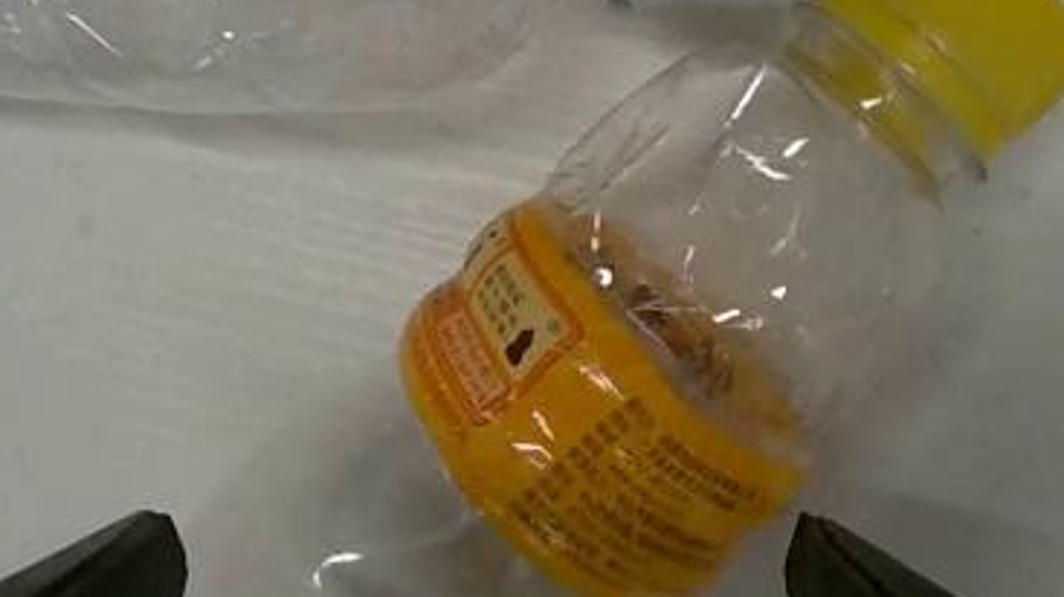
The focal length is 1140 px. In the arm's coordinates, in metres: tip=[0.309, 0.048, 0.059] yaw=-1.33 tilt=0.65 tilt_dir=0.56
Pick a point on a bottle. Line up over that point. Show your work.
Bottle: pixel (430, 575)
Where the gripper would land: (561, 437)
Gap right in the image ~ -0.023 m
Gap up in the image ~ -0.027 m
Image right, in the arm's axes = (cos(yaw), sin(yaw)) = (cos(-1.33), sin(-1.33)) = (0.238, -0.971)
Image up, in the arm's axes = (-sin(yaw), cos(yaw)) = (0.971, 0.238)
Move = gap right * image right + gap up * image up = -0.023 * (0.238, -0.971) + (-0.027) * (0.971, 0.238) = (-0.032, 0.016) m
New position = tip + move = (0.309, 0.048) + (-0.032, 0.016) = (0.277, 0.064) m
Length of the move = sqrt((-0.032)**2 + 0.016**2) = 0.036 m
Lined up to begin with (within 0.02 m)? 0.036 >= 0.02, so no
